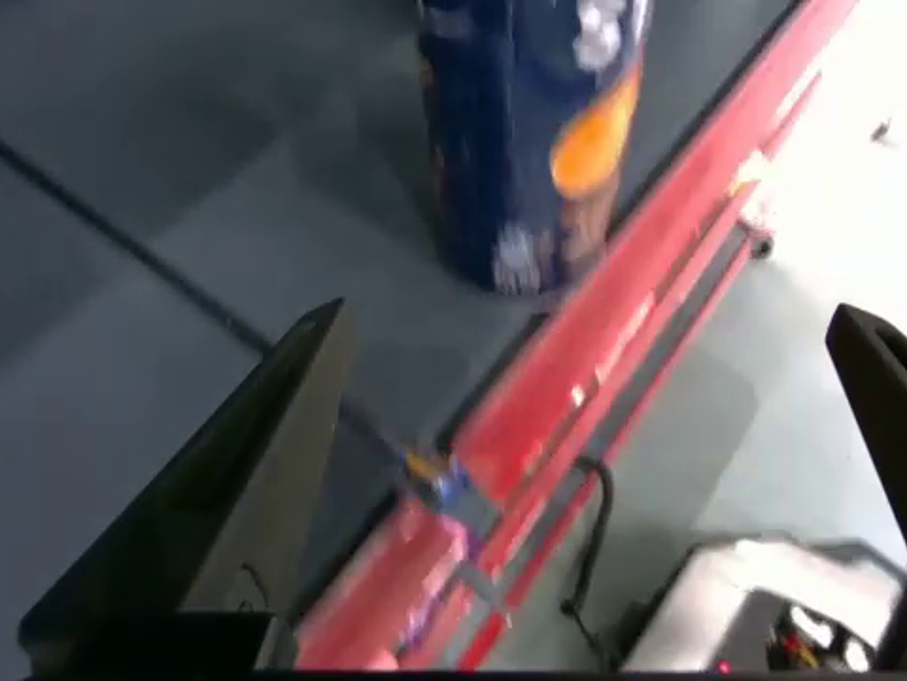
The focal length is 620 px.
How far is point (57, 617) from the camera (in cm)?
6.7
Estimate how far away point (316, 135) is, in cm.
28.1
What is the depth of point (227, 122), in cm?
28.2
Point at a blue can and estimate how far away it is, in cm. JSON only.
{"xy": [531, 63], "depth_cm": 15.1}
